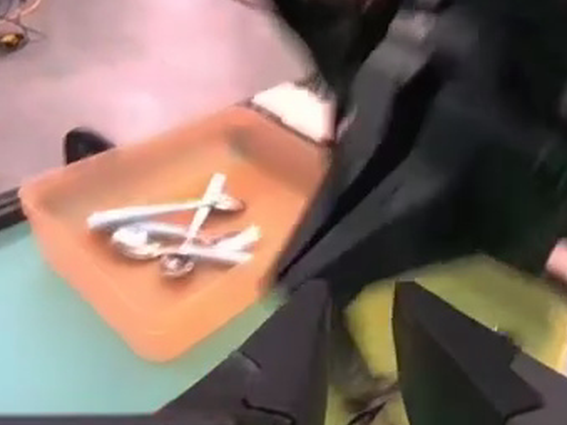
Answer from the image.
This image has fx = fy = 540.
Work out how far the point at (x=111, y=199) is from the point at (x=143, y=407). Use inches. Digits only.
8.4
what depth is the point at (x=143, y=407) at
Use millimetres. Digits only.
379
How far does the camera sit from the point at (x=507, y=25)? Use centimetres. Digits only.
14.6
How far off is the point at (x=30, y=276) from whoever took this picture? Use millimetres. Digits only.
455
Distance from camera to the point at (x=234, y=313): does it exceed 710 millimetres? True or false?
False
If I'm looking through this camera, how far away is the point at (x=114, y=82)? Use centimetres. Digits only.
250.4
